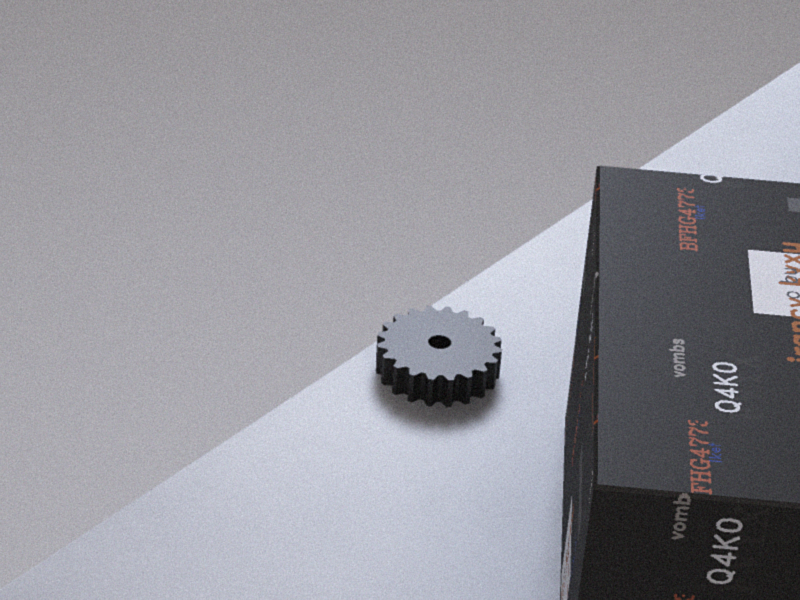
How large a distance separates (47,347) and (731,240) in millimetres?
1542

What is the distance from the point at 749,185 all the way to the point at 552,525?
0.314ft

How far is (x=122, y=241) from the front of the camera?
2.137 m

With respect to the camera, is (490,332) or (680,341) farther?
(490,332)

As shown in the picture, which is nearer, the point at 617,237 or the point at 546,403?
the point at 617,237

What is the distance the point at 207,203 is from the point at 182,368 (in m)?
0.277

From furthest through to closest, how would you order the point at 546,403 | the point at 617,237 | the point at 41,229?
the point at 41,229, the point at 546,403, the point at 617,237

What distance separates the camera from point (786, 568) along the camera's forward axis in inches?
17.10

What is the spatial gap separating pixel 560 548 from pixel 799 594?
0.101 metres

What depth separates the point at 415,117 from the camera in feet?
7.758

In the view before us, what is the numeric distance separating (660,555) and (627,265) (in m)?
0.081

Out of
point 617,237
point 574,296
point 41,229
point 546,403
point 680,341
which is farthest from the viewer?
point 41,229

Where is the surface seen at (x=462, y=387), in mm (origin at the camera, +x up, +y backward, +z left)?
(-23, -572, -16)

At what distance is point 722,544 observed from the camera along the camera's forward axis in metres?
0.432

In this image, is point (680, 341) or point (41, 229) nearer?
point (680, 341)

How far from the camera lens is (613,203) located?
1.677 feet

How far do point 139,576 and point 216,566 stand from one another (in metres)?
0.018

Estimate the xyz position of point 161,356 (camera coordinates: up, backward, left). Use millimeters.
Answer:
(-51, -1988, 217)

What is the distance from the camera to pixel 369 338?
2028 mm

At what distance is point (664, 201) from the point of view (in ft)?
1.684

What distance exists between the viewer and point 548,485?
549 millimetres

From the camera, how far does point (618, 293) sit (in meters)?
0.481

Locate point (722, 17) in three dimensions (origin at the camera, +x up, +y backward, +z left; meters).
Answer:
(0.336, -2.597, -0.383)
